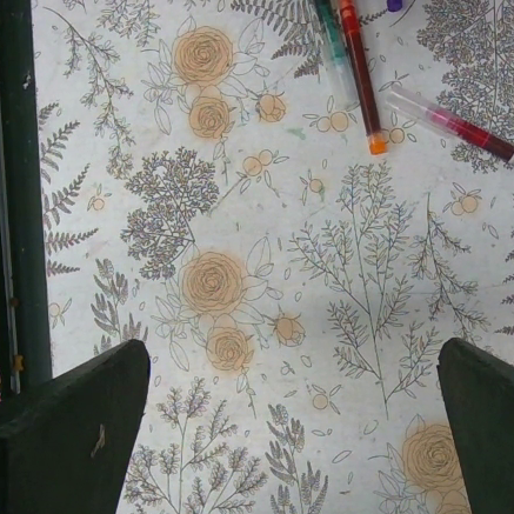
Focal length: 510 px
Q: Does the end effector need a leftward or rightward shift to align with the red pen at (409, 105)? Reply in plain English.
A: To reach the red pen at (409, 105), the hand has to go right.
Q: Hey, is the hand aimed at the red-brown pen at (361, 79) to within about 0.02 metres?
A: Nope.
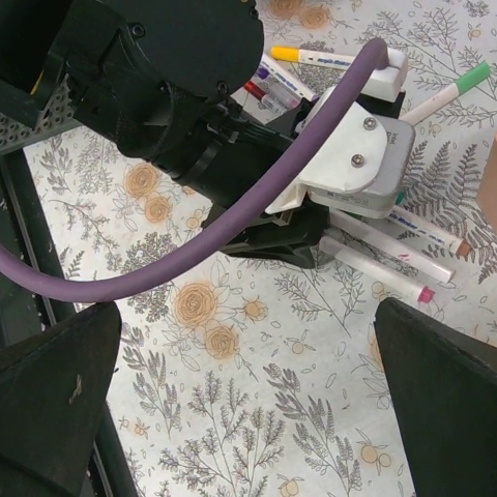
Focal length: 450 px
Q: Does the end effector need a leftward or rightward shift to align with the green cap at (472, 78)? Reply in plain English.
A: To reach the green cap at (472, 78), the hand has to go right.
